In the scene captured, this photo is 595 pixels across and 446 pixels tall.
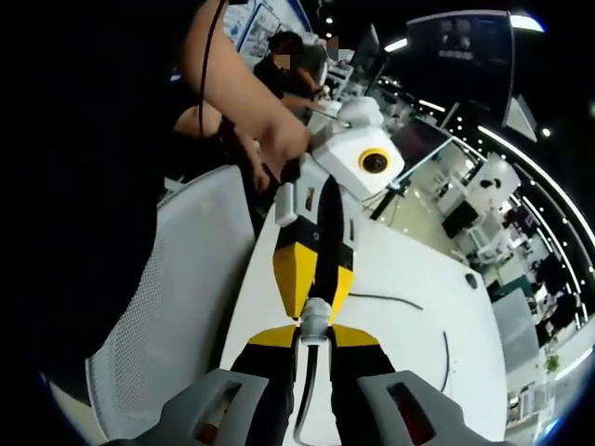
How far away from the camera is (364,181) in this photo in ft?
0.532

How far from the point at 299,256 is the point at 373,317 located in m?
0.349

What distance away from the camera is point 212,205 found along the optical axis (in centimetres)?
27.9

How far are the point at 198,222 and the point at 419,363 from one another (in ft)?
1.807

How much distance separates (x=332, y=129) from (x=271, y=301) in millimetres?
293

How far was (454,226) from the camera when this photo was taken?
2.713 m

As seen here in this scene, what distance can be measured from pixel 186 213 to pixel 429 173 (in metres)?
5.231

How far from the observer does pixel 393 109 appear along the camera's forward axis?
420.5 cm

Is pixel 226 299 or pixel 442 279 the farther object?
pixel 442 279

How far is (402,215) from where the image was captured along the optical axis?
8.255 feet

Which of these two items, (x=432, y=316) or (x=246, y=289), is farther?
(x=432, y=316)

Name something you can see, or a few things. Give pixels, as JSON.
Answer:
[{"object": "thin strand", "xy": [305, 395]}, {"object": "mesh chair", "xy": [177, 307]}]

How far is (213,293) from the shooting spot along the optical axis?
11.59 inches

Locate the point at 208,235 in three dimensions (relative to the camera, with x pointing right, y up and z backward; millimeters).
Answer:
(-154, -6, -283)

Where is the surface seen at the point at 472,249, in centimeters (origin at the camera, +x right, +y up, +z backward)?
(254.5, -27.1, -220.6)

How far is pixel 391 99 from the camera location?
13.360 feet

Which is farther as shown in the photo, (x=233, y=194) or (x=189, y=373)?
(x=233, y=194)

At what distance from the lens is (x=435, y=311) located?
470 millimetres
